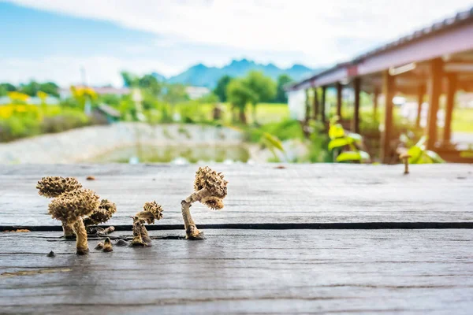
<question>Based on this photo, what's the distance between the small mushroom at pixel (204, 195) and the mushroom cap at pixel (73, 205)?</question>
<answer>about 7.3 centimetres</answer>
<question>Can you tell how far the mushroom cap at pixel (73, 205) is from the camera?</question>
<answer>about 25.5 centimetres</answer>
